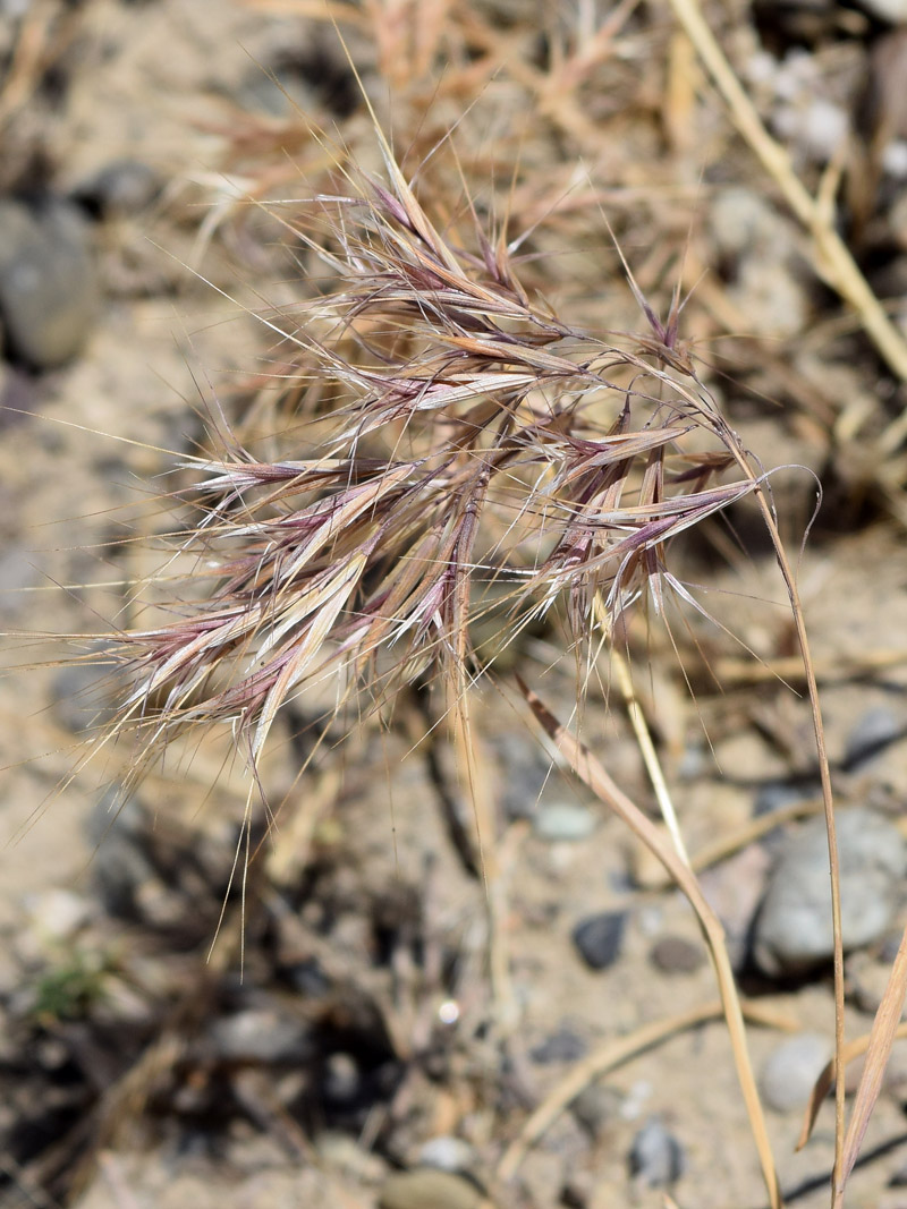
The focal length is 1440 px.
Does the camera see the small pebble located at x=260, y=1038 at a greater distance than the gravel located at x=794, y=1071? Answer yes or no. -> Yes.
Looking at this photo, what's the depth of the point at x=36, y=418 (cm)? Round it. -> I'd estimate 22 cm.
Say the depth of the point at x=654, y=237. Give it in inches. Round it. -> Somewhere near 7 in.
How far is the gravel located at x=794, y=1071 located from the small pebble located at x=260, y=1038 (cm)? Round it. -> Estimated: 6 cm.
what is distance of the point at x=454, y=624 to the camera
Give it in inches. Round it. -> Roughly 4 in from the viewpoint.
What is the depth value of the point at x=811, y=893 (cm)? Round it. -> Maybe 15 cm.
